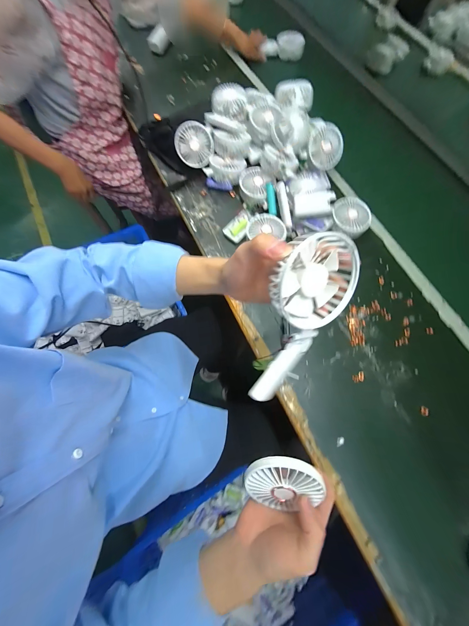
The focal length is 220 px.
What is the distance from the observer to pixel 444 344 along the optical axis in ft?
1.499

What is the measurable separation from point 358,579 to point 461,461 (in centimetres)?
57.2

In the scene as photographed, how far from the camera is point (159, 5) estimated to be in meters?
0.611

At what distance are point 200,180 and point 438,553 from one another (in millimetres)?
873

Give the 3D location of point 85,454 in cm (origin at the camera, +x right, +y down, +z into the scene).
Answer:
(-17.5, 16.6, 26.2)

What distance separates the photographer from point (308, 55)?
0.735 metres

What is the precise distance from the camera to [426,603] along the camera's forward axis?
348 millimetres

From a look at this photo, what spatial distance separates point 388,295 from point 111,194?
0.928 metres

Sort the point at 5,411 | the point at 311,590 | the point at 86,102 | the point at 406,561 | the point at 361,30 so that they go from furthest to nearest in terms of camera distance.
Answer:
the point at 361,30, the point at 311,590, the point at 86,102, the point at 406,561, the point at 5,411

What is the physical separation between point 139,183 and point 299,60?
26.84 inches

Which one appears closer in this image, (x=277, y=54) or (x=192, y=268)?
(x=192, y=268)

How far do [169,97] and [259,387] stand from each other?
0.842 m

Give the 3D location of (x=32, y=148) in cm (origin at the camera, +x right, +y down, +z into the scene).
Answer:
(-49.4, -40.0, 54.5)

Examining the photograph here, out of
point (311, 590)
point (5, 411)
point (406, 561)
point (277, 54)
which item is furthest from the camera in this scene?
point (277, 54)

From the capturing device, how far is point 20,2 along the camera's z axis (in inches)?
16.53

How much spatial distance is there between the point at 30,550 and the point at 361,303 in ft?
1.903

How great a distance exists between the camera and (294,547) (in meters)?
0.213

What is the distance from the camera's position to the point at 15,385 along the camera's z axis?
0.226 metres

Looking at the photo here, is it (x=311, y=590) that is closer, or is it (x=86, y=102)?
(x=86, y=102)

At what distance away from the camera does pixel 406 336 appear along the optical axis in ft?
1.501

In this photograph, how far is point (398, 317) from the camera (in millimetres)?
473

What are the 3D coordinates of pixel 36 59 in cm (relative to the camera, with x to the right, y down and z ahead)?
(-42.5, -54.4, 48.0)

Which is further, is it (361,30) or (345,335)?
(361,30)
